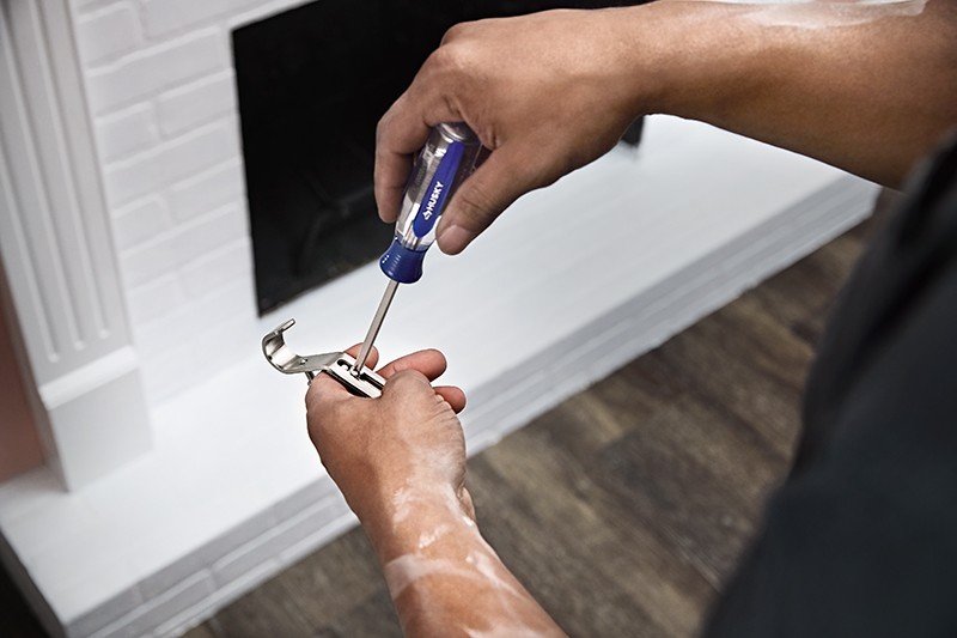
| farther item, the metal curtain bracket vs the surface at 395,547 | the metal curtain bracket |
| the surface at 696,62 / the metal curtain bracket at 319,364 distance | 298 millimetres |
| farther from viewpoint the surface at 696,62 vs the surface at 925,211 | the surface at 696,62 |
